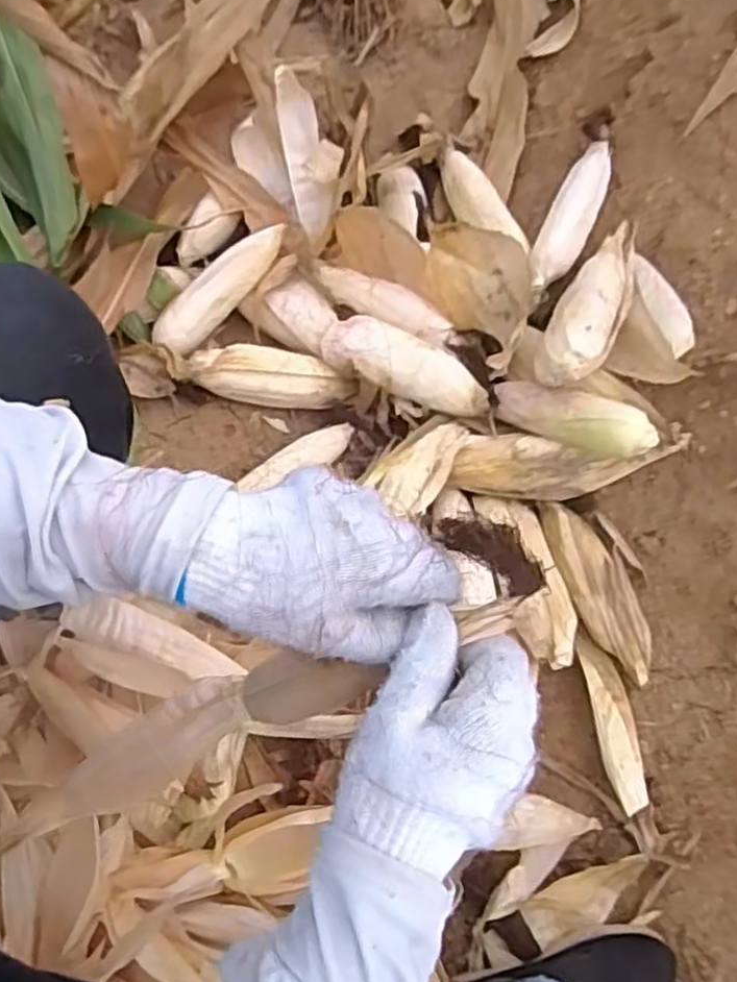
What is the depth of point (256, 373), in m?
0.853
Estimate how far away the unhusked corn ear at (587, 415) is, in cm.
79.5
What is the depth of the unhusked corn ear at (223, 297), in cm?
87.4
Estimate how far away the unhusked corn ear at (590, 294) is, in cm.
81.7
